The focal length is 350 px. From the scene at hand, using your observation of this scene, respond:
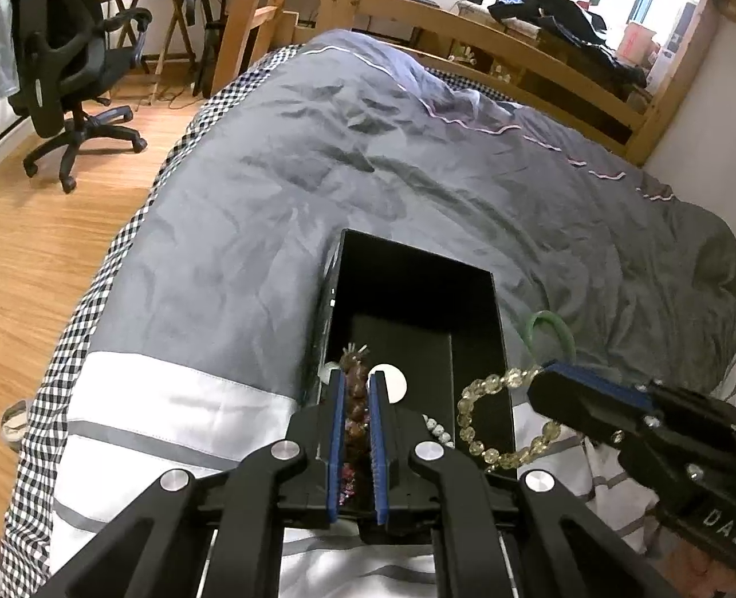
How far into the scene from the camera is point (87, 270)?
80.1cm

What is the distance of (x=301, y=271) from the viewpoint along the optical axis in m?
0.258

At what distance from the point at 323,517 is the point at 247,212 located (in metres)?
0.237

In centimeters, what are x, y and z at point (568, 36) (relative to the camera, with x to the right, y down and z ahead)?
(61.7, -79.7, 71.9)

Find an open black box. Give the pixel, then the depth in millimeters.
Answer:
[419, 274], 259 millimeters

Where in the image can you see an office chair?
(70, 62)

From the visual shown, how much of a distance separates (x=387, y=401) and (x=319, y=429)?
22 mm

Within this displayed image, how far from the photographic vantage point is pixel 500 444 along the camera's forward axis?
0.193 metres

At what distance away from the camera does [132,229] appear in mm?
374

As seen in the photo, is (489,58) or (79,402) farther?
(489,58)

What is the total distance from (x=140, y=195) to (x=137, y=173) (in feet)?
0.490

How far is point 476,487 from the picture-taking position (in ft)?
0.216

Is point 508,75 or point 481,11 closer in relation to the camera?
point 508,75

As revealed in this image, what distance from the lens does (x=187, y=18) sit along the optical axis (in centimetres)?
112.2

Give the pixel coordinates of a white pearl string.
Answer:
(437, 428)

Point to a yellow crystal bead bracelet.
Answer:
[467,426]

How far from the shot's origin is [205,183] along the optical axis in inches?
10.10

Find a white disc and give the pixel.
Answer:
[396, 385]

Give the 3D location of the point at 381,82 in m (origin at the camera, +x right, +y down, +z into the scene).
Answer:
(0.022, -0.325, 0.459)

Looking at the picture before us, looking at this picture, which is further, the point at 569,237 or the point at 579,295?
the point at 569,237

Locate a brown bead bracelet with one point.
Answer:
(354, 411)

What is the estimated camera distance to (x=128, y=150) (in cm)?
114.0

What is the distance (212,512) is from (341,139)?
1.216 feet
